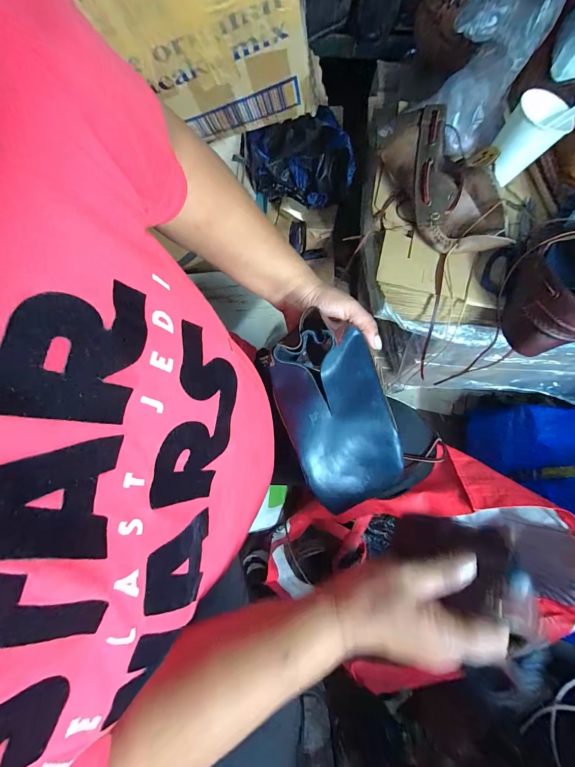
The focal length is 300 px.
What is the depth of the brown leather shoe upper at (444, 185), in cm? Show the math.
Opposite edges: (415, 110), (466, 253)
True size ~ 20.1 cm
Size in pixels = sqrt((466 - 415)**2 + (253 - 110)**2) = 152 px
Depth = focal length * true size / size in pixels = 300 * 20.1 / 152 = 39.7 cm
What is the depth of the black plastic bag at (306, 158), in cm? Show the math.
Opposite edges: (245, 158), (354, 158)
True size ~ 18.2 cm
Size in pixels = 354 - 245 = 109 px
Depth = focal length * true size / size in pixels = 300 * 18.2 / 109 = 50.1 cm
